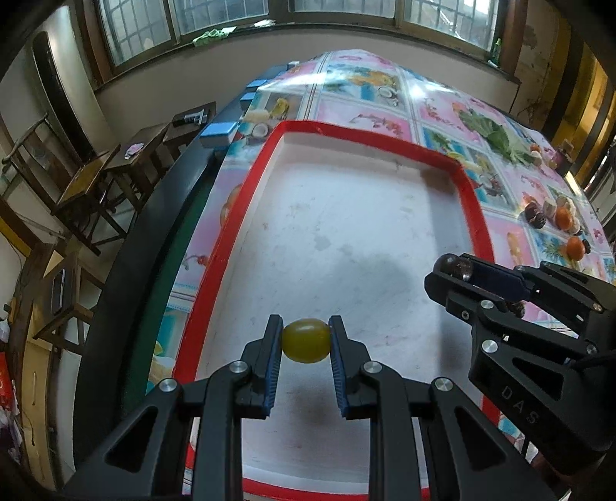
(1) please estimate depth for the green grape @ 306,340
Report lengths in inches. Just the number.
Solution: 4.0
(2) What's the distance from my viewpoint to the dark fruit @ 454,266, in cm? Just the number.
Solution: 11.8
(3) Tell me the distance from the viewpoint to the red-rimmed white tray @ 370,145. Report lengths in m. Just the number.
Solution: 0.213
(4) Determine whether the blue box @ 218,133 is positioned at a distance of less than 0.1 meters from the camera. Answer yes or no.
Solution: No
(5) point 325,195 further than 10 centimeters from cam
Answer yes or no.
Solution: Yes
